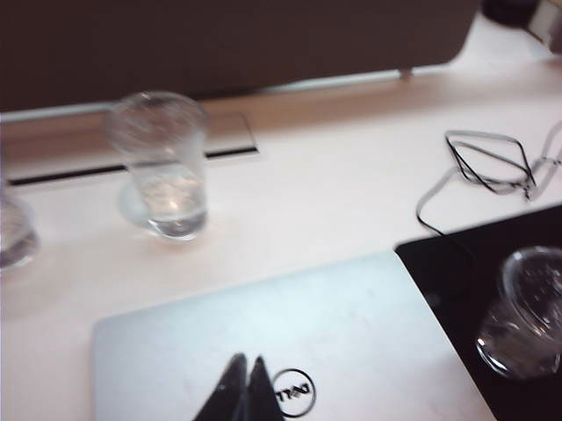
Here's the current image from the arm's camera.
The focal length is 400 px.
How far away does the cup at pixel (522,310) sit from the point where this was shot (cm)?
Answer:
About 31.9 cm.
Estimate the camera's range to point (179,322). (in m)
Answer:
About 0.385 m.
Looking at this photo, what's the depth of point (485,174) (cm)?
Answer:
About 58.5 cm.
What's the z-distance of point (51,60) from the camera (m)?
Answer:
About 0.540 m.
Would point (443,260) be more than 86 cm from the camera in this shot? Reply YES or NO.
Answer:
NO.
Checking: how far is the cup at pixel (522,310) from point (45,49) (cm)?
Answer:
About 62.2 cm.
